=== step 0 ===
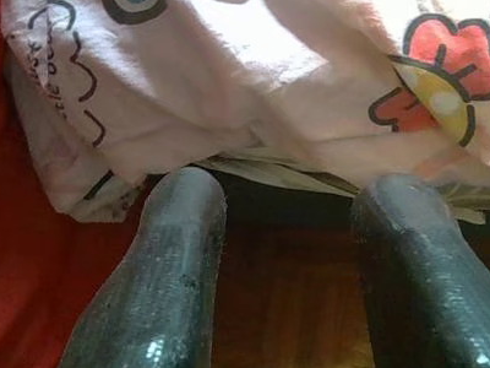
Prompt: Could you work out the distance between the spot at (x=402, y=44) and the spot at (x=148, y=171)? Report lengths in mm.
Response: about 192 mm

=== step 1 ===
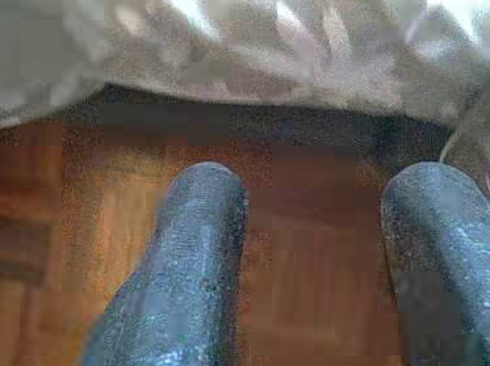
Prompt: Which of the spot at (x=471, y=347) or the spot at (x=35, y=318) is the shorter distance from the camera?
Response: the spot at (x=471, y=347)

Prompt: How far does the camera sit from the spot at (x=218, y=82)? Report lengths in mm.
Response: about 258 mm

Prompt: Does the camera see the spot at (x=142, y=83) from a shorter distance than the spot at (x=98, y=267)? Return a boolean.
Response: true

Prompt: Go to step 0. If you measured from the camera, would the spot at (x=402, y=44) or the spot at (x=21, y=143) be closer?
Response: the spot at (x=402, y=44)

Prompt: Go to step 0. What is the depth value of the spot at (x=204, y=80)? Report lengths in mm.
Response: about 269 mm

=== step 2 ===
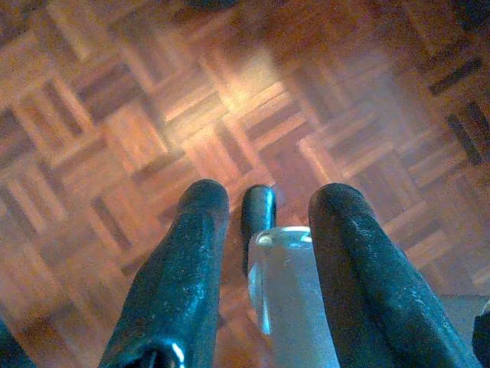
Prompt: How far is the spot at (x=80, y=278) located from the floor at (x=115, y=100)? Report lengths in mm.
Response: about 381 mm

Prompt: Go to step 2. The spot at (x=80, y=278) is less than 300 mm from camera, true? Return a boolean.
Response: false

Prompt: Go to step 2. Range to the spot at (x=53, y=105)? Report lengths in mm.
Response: about 642 mm

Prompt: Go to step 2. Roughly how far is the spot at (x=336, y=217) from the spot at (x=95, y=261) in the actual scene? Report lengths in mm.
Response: about 691 mm

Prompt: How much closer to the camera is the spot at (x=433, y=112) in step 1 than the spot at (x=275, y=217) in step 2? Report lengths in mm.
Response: 404 mm

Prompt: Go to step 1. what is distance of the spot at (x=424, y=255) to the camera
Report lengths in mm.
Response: about 76 mm

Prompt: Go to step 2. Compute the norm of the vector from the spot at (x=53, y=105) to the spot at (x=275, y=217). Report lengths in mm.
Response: about 515 mm

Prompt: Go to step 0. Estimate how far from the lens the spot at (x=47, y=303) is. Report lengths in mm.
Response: about 449 mm

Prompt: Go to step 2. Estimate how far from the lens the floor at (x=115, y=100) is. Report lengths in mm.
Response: about 644 mm

